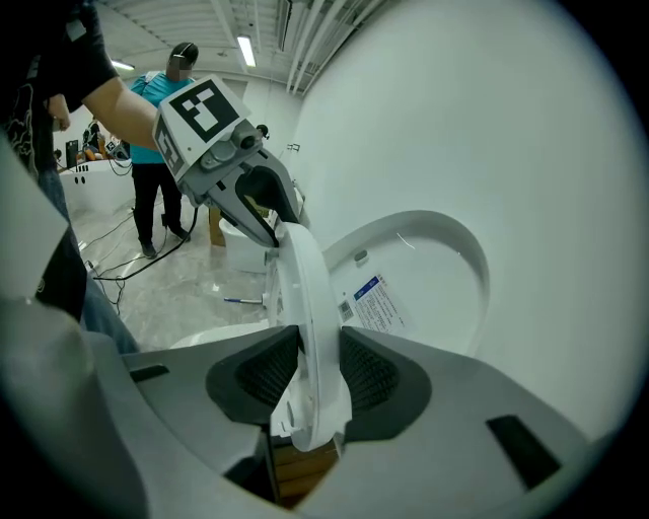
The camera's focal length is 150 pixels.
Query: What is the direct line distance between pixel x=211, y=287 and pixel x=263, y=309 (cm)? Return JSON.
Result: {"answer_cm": 44.7}
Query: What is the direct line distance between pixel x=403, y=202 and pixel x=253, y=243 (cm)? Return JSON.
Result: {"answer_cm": 104.4}
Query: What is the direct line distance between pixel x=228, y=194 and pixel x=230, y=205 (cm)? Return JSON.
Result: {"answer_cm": 1.2}
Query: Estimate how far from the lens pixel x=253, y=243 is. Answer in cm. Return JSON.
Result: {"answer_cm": 111.0}
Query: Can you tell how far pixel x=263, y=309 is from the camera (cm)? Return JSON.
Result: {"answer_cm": 104.4}
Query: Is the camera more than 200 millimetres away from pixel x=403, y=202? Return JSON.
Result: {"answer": true}
